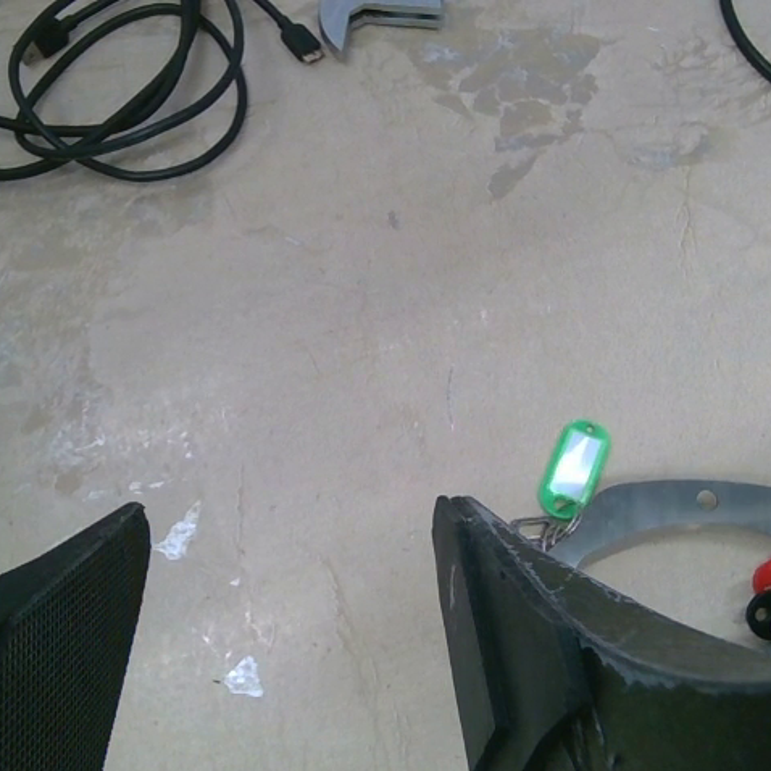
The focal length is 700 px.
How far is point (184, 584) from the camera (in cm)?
31.8
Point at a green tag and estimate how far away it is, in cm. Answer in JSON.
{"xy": [566, 491], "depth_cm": 31.5}
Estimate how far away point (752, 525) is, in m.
0.305
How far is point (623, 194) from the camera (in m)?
0.355
